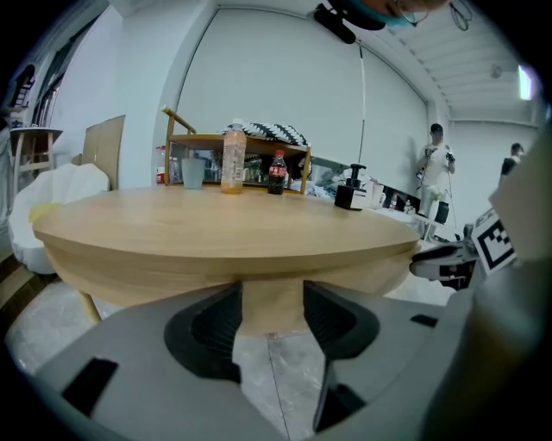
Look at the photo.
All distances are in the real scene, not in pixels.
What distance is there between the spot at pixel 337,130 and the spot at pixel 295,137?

~82.7 centimetres

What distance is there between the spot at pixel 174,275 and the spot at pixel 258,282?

~6.3 centimetres

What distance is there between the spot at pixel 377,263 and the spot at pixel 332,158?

~120.2 centimetres

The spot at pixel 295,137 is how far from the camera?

~51.8 centimetres

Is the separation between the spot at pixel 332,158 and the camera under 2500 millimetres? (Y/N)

Y

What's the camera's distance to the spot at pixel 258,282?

~9.6 centimetres

